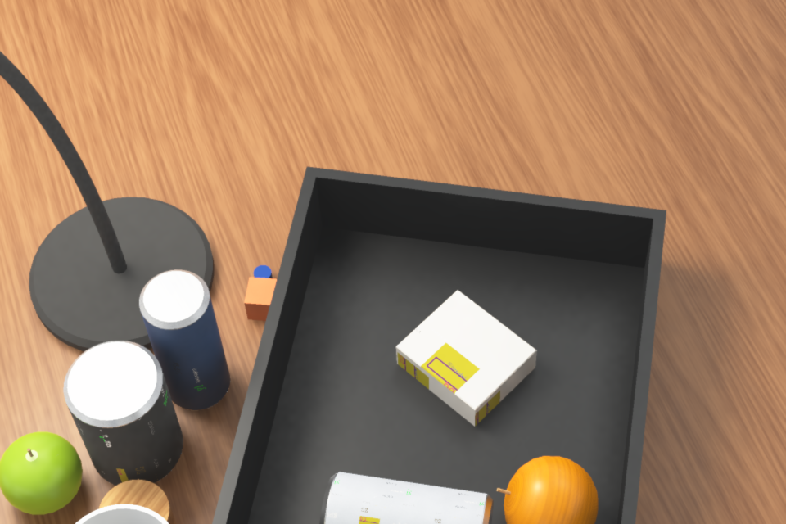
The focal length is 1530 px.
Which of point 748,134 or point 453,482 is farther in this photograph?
point 748,134

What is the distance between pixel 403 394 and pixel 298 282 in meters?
0.13

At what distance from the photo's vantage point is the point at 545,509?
1110mm

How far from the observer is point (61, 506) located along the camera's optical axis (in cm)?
117.8

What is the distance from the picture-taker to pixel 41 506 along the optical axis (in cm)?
116.5

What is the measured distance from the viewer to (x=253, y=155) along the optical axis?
4.564 ft

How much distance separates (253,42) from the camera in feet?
4.82

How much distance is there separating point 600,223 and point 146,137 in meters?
0.43

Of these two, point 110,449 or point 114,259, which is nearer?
point 110,449

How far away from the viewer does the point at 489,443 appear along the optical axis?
1.22 metres

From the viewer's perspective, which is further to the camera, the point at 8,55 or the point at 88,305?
the point at 8,55

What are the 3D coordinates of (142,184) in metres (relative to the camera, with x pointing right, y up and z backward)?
(-0.225, 0.069, -1.378)

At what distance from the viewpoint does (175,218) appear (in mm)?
1333

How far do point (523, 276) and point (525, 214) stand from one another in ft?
0.20

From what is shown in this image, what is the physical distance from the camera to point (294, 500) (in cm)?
119.5

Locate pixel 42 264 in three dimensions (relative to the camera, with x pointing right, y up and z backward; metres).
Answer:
(-0.300, -0.002, -1.311)

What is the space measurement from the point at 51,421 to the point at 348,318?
25.6 cm
